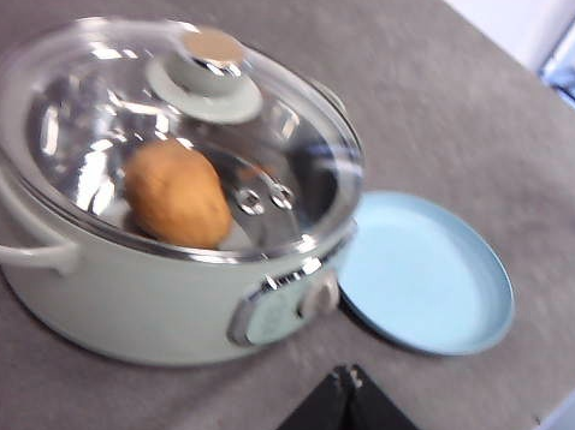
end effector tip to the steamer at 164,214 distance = 0.278 m
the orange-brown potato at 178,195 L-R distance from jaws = 0.114 m left
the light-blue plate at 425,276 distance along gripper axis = 0.399 m
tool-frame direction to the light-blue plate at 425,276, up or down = Down
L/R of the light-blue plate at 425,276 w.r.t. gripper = Right
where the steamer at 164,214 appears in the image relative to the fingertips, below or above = Above
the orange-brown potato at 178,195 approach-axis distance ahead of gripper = 0.251 m
